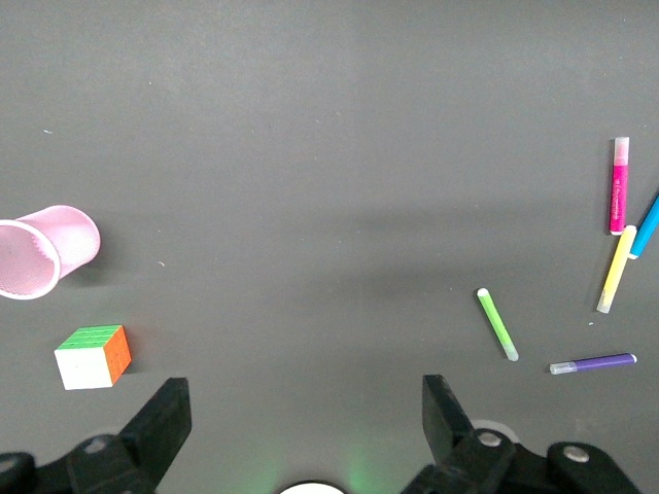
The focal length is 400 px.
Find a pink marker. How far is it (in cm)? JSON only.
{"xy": [621, 151], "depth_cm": 51.4}
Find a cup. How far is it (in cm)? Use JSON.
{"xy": [48, 242], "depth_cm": 41.8}
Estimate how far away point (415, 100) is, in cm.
48.7
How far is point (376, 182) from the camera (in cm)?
51.6
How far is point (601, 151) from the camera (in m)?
0.52
